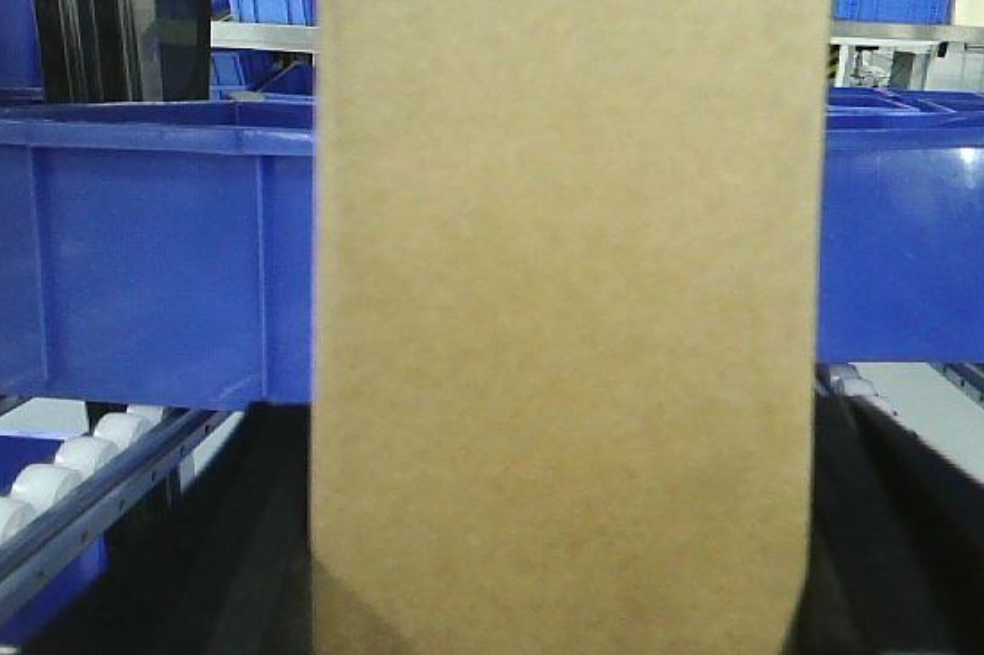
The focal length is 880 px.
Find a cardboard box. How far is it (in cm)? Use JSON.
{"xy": [570, 209], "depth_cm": 8.2}
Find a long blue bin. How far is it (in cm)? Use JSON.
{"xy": [134, 261], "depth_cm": 52.5}
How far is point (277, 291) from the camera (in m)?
0.52
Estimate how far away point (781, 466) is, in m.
0.08
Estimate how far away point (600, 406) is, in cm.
8.4
